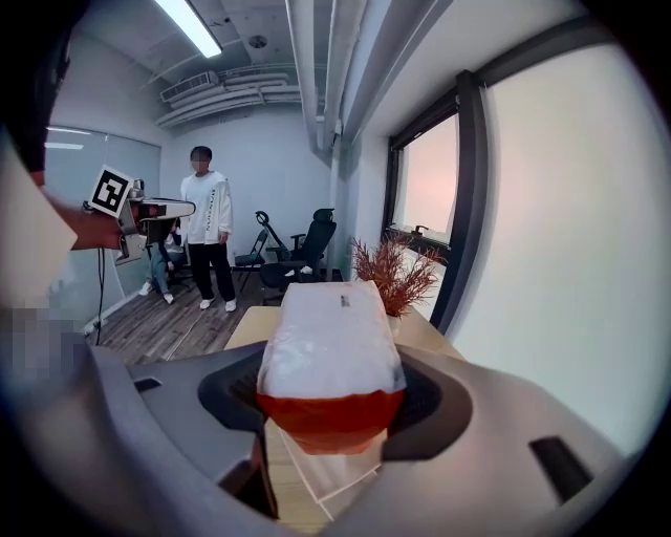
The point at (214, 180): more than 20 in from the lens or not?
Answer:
yep
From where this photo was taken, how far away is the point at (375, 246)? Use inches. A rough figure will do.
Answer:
roughly 61 in
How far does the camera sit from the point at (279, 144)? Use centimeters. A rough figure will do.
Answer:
roughly 198 cm
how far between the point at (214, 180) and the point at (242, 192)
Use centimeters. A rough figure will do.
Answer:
roughly 115 cm
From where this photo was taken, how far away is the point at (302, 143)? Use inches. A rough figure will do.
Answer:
roughly 79 in
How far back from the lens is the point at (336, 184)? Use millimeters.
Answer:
roughly 1834 mm
